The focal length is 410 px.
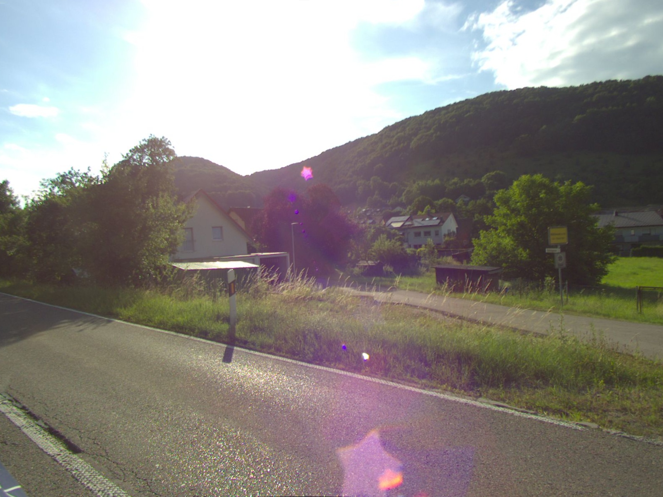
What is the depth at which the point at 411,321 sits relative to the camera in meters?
12.7

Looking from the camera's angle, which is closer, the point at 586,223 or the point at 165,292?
the point at 165,292

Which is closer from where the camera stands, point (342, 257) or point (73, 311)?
point (73, 311)

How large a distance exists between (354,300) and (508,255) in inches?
769

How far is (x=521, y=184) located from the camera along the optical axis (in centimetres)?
3347

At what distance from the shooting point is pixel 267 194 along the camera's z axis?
45.9m

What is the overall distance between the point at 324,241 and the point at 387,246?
11292mm

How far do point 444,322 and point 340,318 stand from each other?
11.1 ft

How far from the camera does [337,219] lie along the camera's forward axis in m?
42.7

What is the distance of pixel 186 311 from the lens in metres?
8.46

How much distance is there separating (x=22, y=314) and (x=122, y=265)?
5.48 metres

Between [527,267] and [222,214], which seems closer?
[527,267]

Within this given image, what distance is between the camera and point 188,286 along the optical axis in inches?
463

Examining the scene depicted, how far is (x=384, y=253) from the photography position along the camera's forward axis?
50572mm

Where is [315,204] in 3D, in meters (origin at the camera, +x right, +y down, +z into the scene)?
(-1.81, -4.58, 44.02)

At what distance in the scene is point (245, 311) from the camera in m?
8.11

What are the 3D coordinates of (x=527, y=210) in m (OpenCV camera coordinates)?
(14.89, -2.86, 32.56)

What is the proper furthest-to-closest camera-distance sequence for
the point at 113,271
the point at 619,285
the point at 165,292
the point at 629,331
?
1. the point at 619,285
2. the point at 113,271
3. the point at 165,292
4. the point at 629,331

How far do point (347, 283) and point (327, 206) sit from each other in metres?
12.3

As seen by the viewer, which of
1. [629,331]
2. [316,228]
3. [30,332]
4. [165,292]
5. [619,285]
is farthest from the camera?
[316,228]

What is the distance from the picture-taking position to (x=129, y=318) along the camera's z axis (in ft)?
29.1

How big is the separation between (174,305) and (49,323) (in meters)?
2.56

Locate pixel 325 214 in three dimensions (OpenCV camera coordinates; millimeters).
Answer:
(-743, -3525, 44325)
